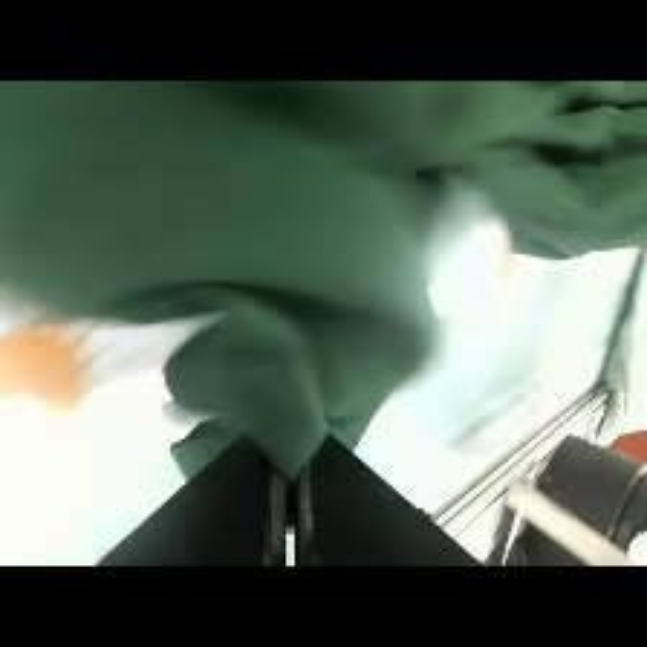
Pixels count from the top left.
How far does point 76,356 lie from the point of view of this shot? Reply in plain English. The distance from the camera to point 76,356 is 20.1 centimetres.
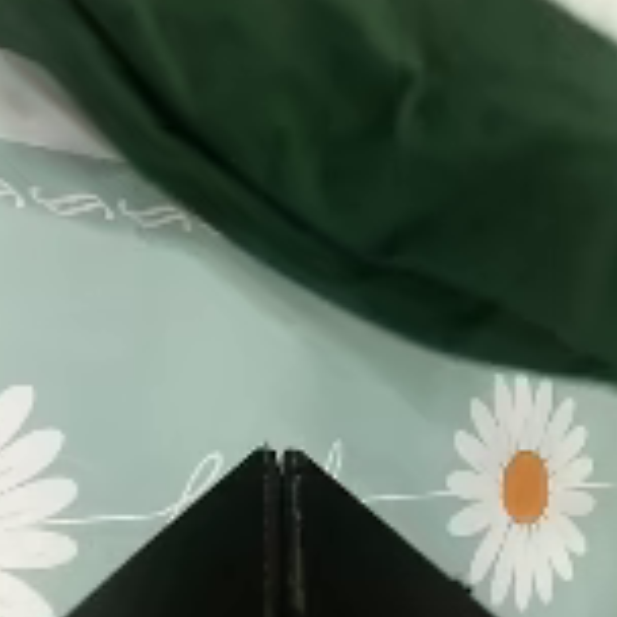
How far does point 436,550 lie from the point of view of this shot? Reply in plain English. The distance from the camera to point 436,550 is 44.5 centimetres.
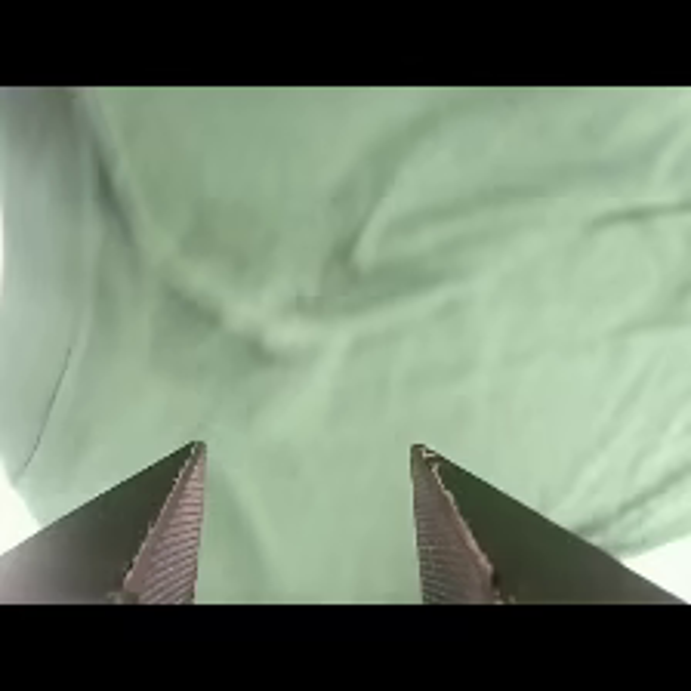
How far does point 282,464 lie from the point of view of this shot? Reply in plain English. The distance from the camera to point 282,464 is 26.6 centimetres.
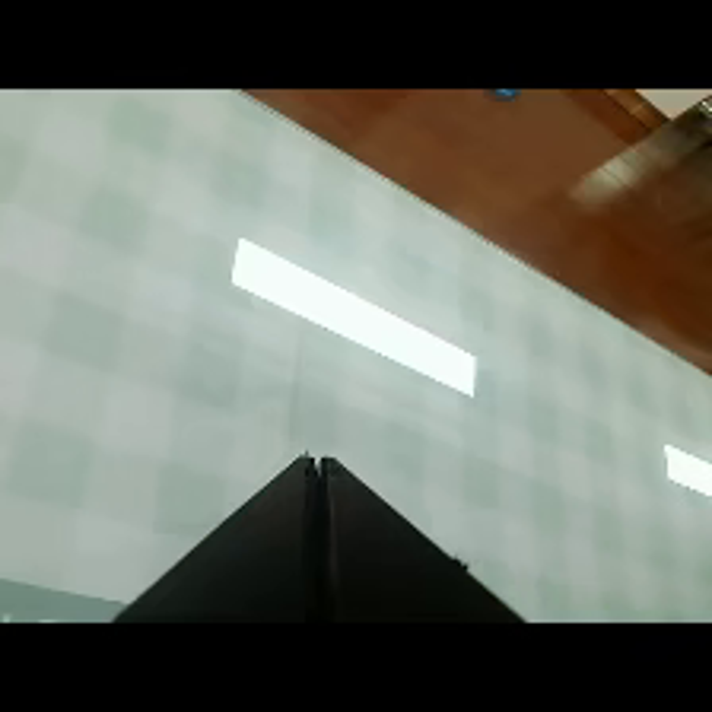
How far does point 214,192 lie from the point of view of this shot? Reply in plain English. The distance from the camera to point 214,192 is 49.9 centimetres.
